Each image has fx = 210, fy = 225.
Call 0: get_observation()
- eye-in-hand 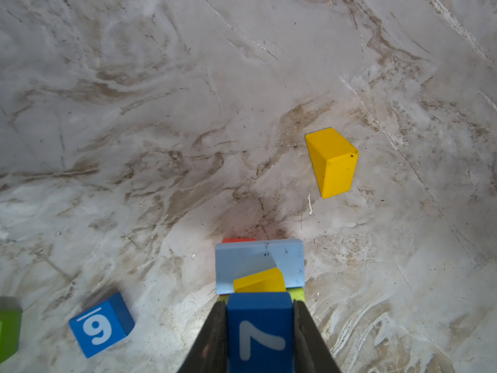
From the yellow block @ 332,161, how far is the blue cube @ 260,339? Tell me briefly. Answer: My estimate is 0.129 metres.
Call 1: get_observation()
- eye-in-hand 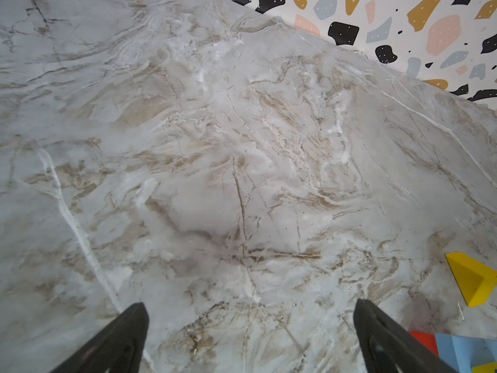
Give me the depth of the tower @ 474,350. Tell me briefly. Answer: 0.167 metres or so.
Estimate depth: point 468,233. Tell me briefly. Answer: Looks like 0.282 metres.
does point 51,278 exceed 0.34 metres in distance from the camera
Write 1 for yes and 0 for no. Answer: 0
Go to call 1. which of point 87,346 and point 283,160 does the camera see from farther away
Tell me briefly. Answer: My answer is point 283,160.
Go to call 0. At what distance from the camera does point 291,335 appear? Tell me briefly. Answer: About 0.083 metres.
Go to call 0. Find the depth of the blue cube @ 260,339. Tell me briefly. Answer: The blue cube @ 260,339 sits about 0.085 metres away.
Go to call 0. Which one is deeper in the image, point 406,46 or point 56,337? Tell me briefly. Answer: Point 406,46, I'd say.
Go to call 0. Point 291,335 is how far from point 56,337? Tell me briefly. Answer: 0.195 metres or so.
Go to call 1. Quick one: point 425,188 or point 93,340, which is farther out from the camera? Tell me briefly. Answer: Point 425,188 lies farther out.
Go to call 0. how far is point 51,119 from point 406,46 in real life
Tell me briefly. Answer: Roughly 0.328 metres.
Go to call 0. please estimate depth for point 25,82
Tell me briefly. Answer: I'd say 0.180 metres.
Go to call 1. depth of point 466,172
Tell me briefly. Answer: It's 0.335 metres away.
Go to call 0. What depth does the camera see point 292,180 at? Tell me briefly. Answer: The depth is 0.190 metres.
